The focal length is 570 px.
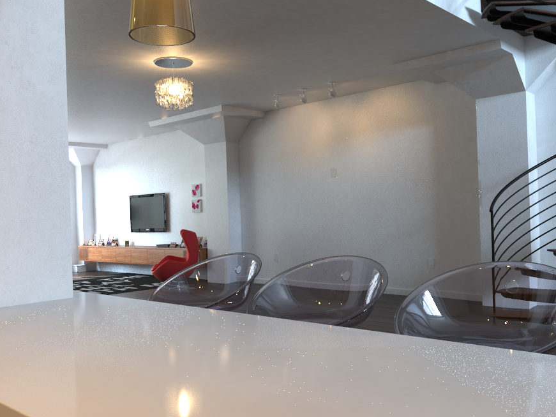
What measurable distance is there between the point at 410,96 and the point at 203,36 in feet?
11.4

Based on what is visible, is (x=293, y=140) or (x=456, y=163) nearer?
(x=456, y=163)

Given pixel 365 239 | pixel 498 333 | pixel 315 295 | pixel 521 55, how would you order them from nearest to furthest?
pixel 498 333, pixel 315 295, pixel 521 55, pixel 365 239

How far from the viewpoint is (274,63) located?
6729 millimetres

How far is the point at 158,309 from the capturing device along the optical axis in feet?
6.70

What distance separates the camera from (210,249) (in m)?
10.4

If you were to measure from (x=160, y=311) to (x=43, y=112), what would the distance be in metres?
1.02

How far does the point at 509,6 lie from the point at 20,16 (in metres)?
4.16

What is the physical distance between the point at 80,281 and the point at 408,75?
7628mm

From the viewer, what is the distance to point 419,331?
1712mm

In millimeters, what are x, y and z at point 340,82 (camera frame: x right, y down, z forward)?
(863, -1734, 7819)

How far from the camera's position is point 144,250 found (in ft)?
38.0

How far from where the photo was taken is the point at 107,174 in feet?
44.0

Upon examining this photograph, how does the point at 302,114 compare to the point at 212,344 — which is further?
the point at 302,114

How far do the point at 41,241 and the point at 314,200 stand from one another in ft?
22.8

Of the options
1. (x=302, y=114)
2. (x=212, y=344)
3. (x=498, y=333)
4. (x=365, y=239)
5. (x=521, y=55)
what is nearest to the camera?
(x=212, y=344)

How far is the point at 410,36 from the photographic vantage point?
230 inches

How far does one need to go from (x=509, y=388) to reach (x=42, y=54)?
7.16ft

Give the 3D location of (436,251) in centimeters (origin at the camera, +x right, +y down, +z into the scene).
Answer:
(215, 59, 768)

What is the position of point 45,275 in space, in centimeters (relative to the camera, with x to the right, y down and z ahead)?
(-97, 28, 235)

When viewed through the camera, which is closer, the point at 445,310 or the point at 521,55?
the point at 445,310

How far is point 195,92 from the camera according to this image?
813cm

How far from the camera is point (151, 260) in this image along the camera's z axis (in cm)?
1143
